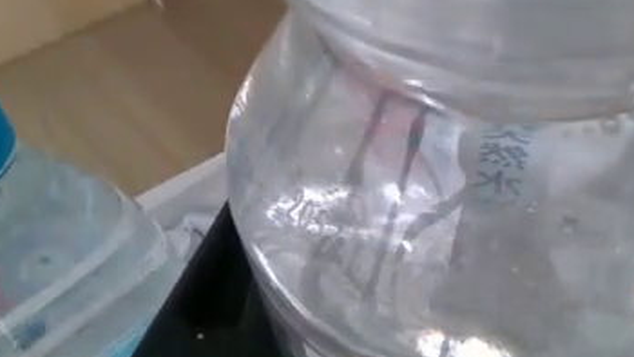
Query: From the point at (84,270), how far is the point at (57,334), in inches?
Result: about 0.6 in
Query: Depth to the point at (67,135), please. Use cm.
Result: about 40.5 cm
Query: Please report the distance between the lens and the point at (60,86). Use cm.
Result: about 44.0 cm
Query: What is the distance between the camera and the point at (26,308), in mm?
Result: about 126 mm
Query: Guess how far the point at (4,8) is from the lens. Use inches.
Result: about 17.6 in
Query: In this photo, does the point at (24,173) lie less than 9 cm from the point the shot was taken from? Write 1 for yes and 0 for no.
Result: 0
